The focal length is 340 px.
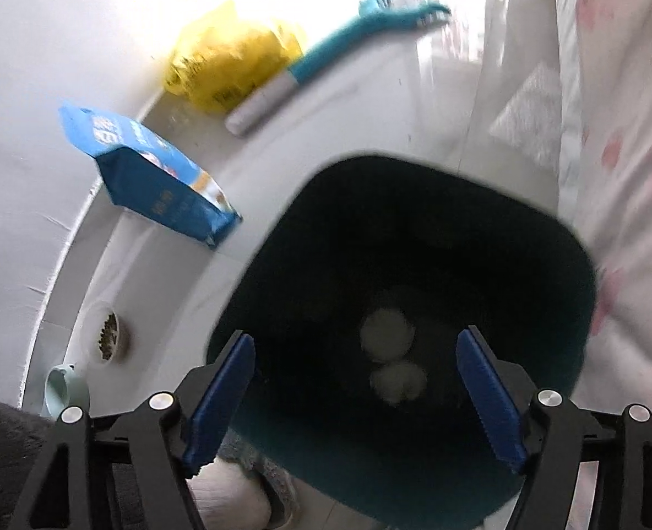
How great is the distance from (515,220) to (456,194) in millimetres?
45

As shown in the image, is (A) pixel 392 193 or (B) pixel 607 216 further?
(A) pixel 392 193

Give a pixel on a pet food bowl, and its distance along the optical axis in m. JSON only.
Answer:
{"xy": [106, 330], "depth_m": 0.610}

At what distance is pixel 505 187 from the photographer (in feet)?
1.590

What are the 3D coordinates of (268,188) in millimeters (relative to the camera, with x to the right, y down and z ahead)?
(-108, -141, 613)

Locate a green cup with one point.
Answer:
[61, 385]

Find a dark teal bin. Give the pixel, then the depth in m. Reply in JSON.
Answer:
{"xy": [565, 289], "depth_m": 0.183}

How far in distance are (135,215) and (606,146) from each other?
0.841 meters

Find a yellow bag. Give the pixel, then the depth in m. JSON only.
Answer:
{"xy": [229, 58], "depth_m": 0.598}

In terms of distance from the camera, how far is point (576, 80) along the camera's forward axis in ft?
0.777

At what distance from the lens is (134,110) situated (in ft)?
2.159

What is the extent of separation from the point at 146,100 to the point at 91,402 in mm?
712

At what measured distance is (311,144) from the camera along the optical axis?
622mm

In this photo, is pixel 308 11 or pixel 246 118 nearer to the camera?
pixel 246 118

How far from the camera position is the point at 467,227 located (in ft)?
0.764

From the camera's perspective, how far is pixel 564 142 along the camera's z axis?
285mm

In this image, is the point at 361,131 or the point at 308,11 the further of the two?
the point at 308,11

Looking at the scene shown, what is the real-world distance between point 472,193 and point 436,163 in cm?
36.0

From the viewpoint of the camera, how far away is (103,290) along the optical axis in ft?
2.158

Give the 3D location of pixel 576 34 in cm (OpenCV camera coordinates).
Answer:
(18.4, -17.0, 15.5)

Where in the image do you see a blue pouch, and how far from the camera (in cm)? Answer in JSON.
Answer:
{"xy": [152, 184], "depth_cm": 42.9}

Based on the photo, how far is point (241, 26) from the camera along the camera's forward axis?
1.974 feet
